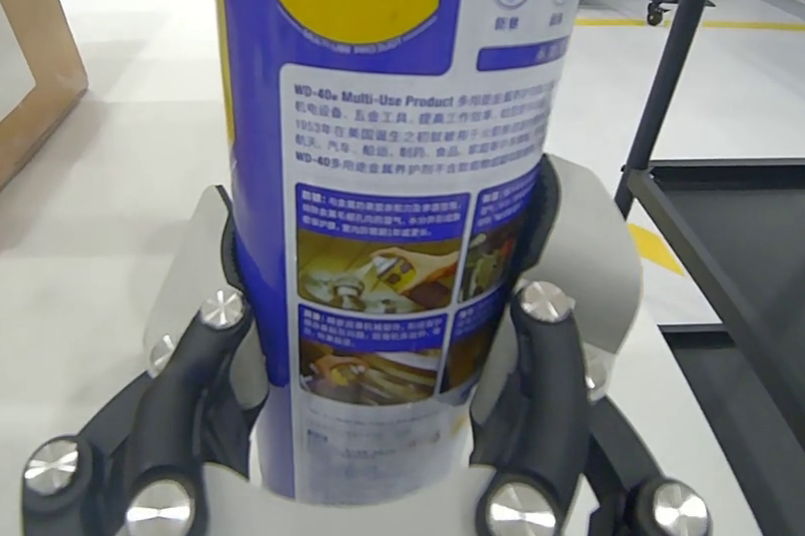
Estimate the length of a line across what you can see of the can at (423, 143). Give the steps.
True size ≈ 5.4 cm
Edges: (228, 130), (541, 151)
Apparent size = √((541 − 228)² + (151 − 130)²) = 314 px
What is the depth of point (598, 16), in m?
2.40
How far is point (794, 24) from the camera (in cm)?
228.8
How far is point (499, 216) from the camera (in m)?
0.08
